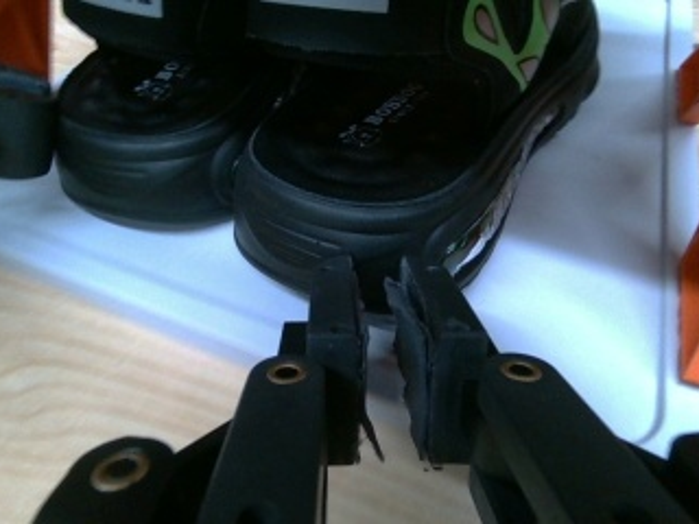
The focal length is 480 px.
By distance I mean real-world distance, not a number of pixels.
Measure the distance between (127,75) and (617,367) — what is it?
0.164 metres

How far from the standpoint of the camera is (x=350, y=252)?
92 millimetres

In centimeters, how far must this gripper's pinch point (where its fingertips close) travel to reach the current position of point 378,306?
1.5

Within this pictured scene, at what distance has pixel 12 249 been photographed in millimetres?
143

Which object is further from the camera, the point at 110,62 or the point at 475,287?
the point at 110,62

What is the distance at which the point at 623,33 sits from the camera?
0.712 feet

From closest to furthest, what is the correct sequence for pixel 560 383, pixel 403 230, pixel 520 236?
pixel 560 383, pixel 403 230, pixel 520 236

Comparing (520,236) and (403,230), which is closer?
(403,230)

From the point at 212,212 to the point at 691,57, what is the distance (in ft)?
0.616

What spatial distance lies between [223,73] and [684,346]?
14.7 cm

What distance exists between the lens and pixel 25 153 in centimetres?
13.0

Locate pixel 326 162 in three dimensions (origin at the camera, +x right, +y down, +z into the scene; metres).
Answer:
(-0.005, -0.021, 0.099)

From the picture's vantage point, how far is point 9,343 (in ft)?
0.438

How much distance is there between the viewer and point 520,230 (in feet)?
0.477

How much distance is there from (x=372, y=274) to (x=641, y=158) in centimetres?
12.6

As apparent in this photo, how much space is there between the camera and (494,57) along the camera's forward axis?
9.2 centimetres

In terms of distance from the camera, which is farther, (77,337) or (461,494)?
(77,337)

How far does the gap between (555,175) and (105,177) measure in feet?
0.465

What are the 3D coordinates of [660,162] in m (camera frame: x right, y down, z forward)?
(0.106, -0.034, 0.164)

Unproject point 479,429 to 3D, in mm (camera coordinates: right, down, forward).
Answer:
(19, 25, 71)

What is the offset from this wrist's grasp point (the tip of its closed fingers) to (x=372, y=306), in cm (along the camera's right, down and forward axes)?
(-0.1, 0.3, -1.5)

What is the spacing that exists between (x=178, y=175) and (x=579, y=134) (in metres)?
0.140

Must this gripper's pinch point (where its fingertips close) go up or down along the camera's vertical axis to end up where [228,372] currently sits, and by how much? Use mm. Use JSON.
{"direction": "down", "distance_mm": 24}

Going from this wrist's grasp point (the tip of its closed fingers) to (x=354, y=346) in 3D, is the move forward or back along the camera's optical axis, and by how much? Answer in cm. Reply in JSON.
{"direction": "back", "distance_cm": 4.2}

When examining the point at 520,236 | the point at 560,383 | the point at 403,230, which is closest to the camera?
the point at 560,383

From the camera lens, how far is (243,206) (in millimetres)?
102

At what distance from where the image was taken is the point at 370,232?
0.090m
